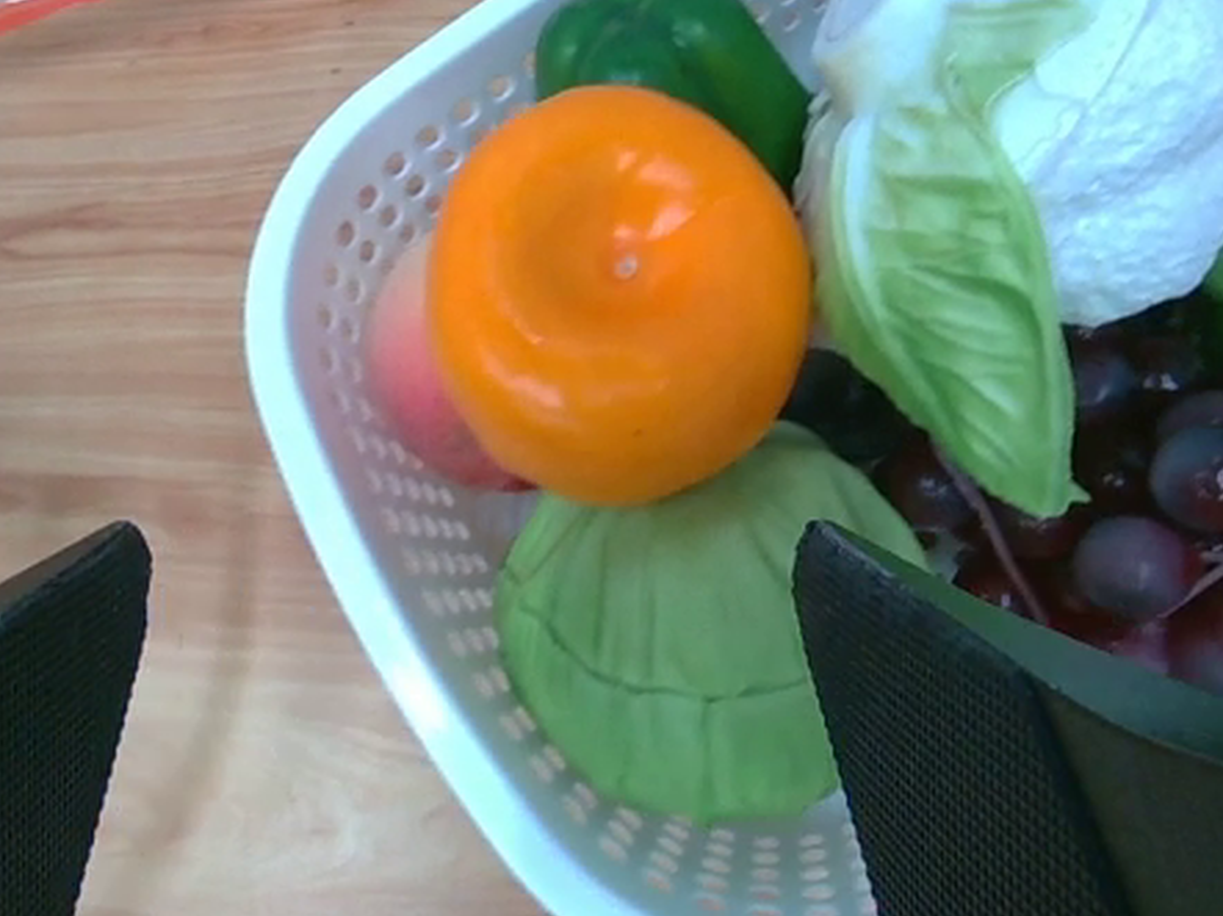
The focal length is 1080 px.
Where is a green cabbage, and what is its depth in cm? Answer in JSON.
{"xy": [648, 626], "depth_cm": 21.9}
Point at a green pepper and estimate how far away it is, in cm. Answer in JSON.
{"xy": [668, 31], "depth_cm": 24.9}
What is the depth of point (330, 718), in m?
0.326
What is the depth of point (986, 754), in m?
0.095
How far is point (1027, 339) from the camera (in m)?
0.181
